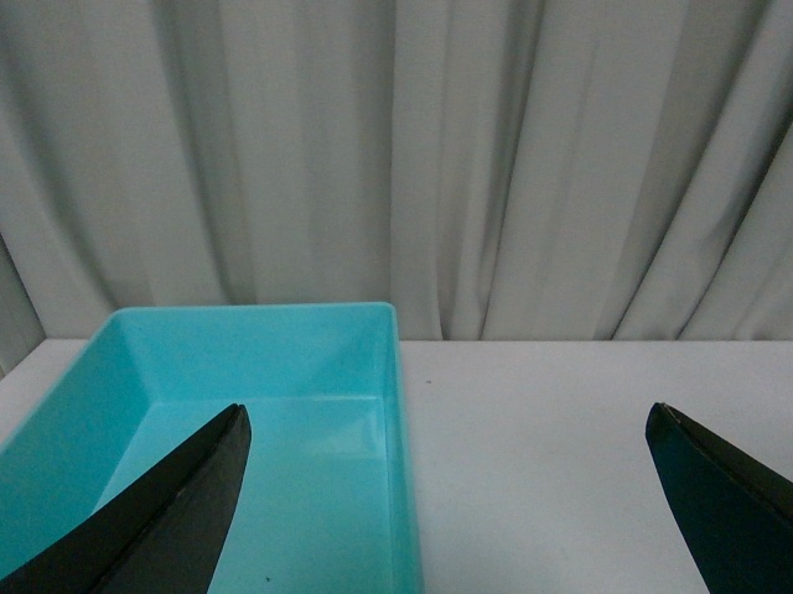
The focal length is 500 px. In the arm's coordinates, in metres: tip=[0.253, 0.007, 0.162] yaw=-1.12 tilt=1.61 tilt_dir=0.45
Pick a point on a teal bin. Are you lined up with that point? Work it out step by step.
Teal bin: at (397, 370)
Going straight down, the gripper lands: below the picture
Offset right in the picture ≈ -0.004 m
Offset up in the picture ≈ 0.215 m
Picture right, in the arm's axes = (cos(yaw), sin(yaw)) = (cos(-1.12), sin(-1.12)) = (0.436, -0.900)
Picture up, in the arm's axes = (-sin(yaw), cos(yaw)) = (0.900, 0.436)
Move = offset right × picture right + offset up × picture up = -0.004 × (0.436, -0.900) + 0.215 × (0.900, 0.436) = (0.192, 0.097) m
New position = tip + move = (0.253, 0.007) + (0.192, 0.097) = (0.445, 0.104) m
Length of the move = √(0.192² + 0.097²) = 0.215 m
Lined up (within 0.02 m)? 0.215 ≥ 0.02, so no
